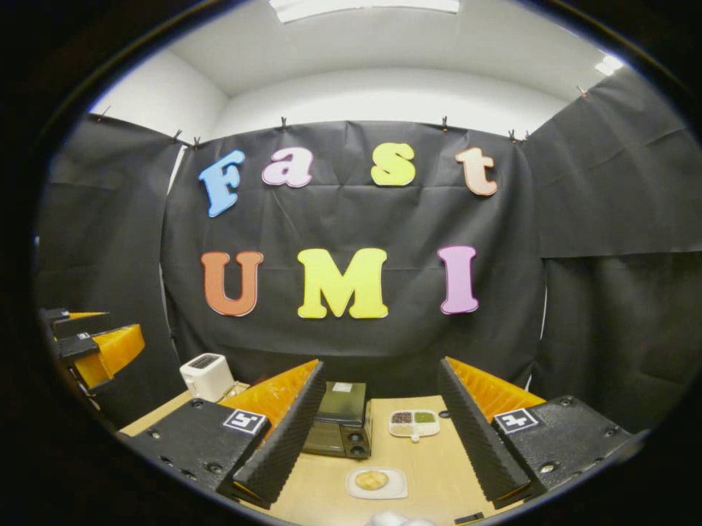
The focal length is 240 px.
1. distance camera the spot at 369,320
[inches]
approx. 34.2 inches
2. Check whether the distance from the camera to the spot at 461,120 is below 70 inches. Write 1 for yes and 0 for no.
1
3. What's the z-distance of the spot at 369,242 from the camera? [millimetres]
approx. 906 millimetres
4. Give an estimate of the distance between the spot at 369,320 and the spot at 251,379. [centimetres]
approx. 61.1 centimetres
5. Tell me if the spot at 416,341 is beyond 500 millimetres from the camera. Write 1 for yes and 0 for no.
1
